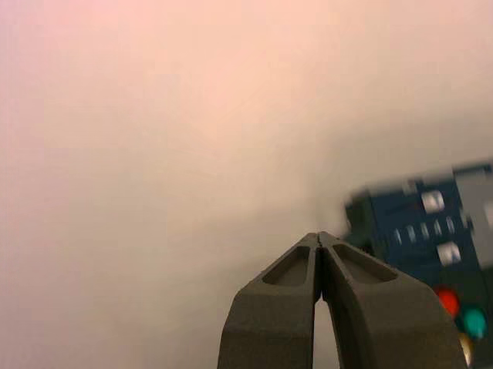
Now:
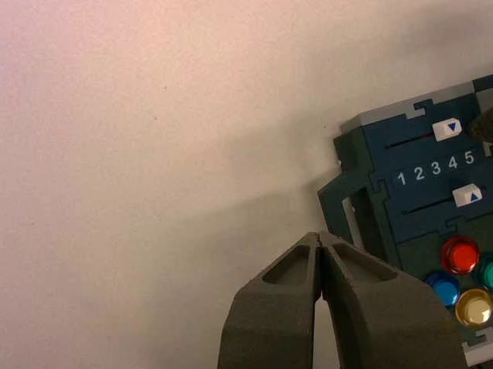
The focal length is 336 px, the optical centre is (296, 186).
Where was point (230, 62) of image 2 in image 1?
[269, 141]
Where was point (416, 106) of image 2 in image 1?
[409, 181]
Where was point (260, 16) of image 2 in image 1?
[295, 110]
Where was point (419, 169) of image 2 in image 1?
[410, 227]
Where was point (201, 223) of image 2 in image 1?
[232, 265]
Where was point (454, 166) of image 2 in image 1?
[438, 228]
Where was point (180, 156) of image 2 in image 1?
[221, 209]
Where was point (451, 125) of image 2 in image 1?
[435, 196]
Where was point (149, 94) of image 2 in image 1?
[204, 159]
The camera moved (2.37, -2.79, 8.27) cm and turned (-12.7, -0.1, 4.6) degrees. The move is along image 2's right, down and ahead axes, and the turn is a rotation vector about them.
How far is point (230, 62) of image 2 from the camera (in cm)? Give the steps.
In image 1: (269, 141)
Lens distortion: small
Corrected for the turn = (269, 141) rotated by (12.7, 0.1, -4.6) degrees = (261, 64)
Disparity in x = 261 - 230 = 31 px
Pixels from centre = 261 - 296 = -35 px
Depth = (focal length × move right - pixels from centre × move ahead) / disparity = (336 × 2.37 - (-35) × 8.27) / 31 = (796.32 - (-289.45)) / 31 = 1085.77 / 31 = 35.0 cm
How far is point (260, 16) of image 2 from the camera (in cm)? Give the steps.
In image 1: (295, 110)
Lens distortion: small
Corrected for the turn = (295, 110) rotated by (12.7, 0.1, -4.6) degrees = (286, 27)
Disparity in x = 286 - 260 = 26 px
Pixels from centre = 286 - 296 = -10 px
Depth = (focal length × move right - pixels from centre × move ahead) / disparity = (336 × 2.37 - (-10) × 8.27) / 26 = (796.32 - (-82.7)) / 26 = 879.02 / 26 = 33.8 cm
